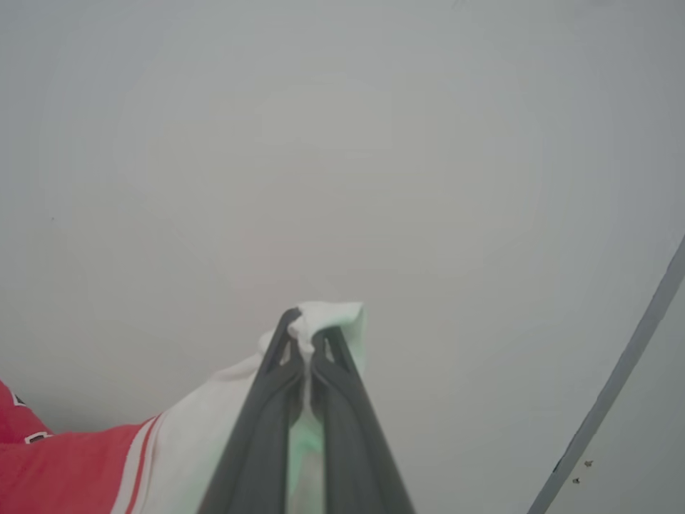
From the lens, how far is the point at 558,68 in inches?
14.04

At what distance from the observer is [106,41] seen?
0.394 metres

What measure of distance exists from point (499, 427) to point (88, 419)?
0.658 m

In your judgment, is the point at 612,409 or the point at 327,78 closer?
the point at 327,78

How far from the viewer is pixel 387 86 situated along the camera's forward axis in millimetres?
388

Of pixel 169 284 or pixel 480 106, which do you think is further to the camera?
pixel 169 284

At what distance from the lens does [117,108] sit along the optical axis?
41.7cm

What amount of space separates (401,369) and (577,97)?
35.9 cm

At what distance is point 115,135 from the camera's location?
0.426 m

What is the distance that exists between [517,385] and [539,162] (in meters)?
0.276

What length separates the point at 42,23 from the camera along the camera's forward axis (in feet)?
1.222

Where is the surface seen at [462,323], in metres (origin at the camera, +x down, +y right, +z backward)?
(0.082, 0.145, -0.456)

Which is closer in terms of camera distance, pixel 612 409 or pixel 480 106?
pixel 480 106

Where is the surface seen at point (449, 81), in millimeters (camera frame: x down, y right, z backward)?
(-180, 109, -376)

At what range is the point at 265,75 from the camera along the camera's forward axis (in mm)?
398

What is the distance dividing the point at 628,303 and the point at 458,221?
21.2 cm

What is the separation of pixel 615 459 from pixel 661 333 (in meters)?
0.204

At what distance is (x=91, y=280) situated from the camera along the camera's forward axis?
0.487 m

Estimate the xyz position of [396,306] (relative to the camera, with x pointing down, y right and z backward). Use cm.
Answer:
(6.3, 6.6, -45.7)

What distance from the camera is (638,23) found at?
340 millimetres

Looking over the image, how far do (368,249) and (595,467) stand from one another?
450 millimetres
